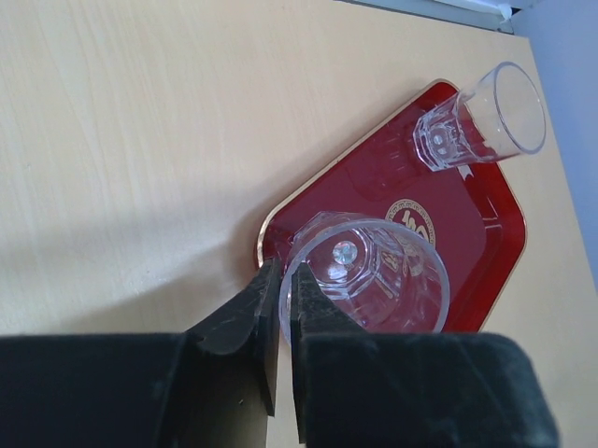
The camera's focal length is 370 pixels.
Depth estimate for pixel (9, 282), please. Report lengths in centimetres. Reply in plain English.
Pixel (9, 282) lies at roughly 13.8 cm from the camera.
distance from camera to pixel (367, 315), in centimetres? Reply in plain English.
In camera coordinates, pixel (367, 315) has a depth of 17.0 cm.
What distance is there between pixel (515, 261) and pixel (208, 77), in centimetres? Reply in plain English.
Pixel (515, 261) and pixel (208, 77) are 27.7 cm apart.
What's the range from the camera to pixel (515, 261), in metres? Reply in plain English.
Looking through the camera, pixel (515, 261) is about 0.305 m away.
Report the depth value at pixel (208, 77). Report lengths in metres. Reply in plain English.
Pixel (208, 77) sits 0.195 m from the camera.
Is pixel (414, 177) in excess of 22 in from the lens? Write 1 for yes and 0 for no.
0
